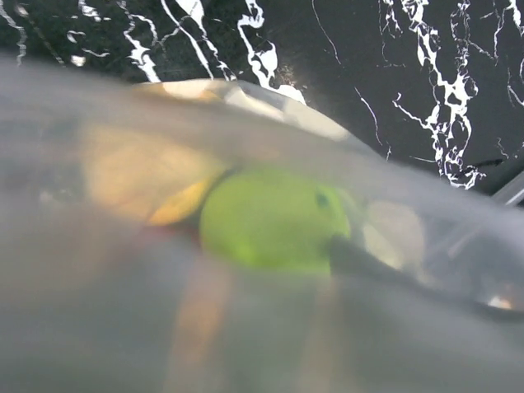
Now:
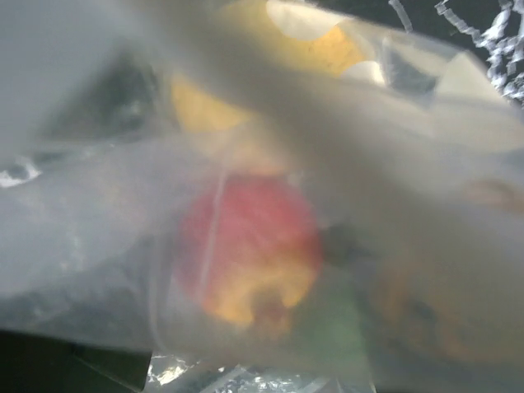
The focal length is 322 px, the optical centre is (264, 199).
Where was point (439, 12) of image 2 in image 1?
[395, 106]
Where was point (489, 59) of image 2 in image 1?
[432, 137]
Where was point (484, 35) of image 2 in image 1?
[427, 121]
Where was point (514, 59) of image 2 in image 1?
[449, 137]
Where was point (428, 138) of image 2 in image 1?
[394, 193]
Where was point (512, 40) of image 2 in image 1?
[445, 124]
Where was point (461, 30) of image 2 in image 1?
[411, 117]
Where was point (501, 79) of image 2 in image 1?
[442, 150]
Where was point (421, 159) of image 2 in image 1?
[390, 209]
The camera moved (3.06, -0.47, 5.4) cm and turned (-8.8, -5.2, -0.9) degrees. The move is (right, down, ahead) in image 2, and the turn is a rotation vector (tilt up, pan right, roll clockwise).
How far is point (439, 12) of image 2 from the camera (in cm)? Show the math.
In image 1: (395, 106)
Lens distortion: small
Corrected for the turn = (395, 106) rotated by (8.8, 5.2, 0.9) degrees = (442, 46)
Disparity in y = 46 - 12 = 34 px
Pixels from centre = 46 - 199 = -153 px
Depth = (focal length · move down - pixels from centre · move ahead) / disparity = (322 · (-0.47) - (-153) · 5.4) / 34 = (-151.34 - (-826.2)) / 34 = 674.86 / 34 = 19.8 cm
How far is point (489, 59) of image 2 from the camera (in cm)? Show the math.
In image 1: (432, 137)
Lens distortion: small
Corrected for the turn = (432, 137) rotated by (8.8, 5.2, 0.9) degrees = (481, 82)
Disparity in y = 82 - 59 = 23 px
Pixels from centre = 82 - 199 = -117 px
Depth = (focal length · move down - pixels from centre · move ahead) / disparity = (322 · (-0.47) - (-117) · 5.4) / 23 = (-151.34 - (-631.8)) / 23 = 480.46 / 23 = 20.9 cm
